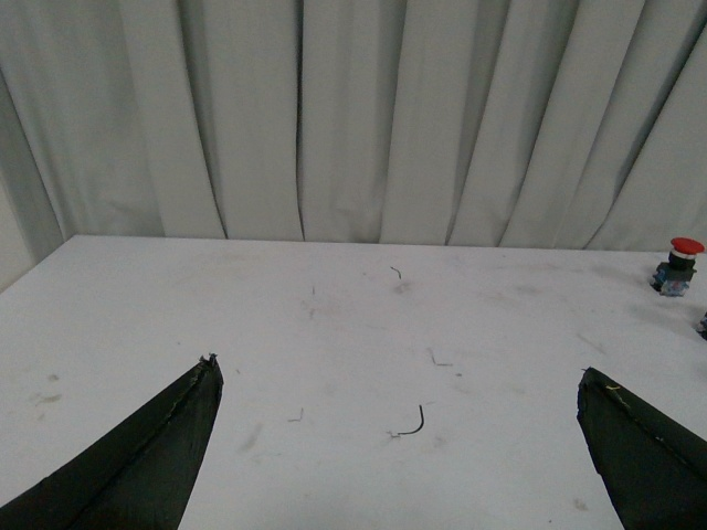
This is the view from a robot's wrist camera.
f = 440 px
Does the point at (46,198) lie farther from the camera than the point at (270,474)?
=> yep
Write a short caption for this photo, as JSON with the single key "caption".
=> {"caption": "Two dark gripper fingers over a scuffed white table, with a red-topped button at the right and a pale curtain behind"}
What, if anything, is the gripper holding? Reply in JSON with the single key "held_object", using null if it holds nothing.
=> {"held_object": null}
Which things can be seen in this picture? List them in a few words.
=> White table, pale curtain, red-topped button, partly visible item at right edge, dark gripper fingers
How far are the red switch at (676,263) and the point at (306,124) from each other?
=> 52.8 cm
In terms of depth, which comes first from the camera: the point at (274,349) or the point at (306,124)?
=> the point at (274,349)
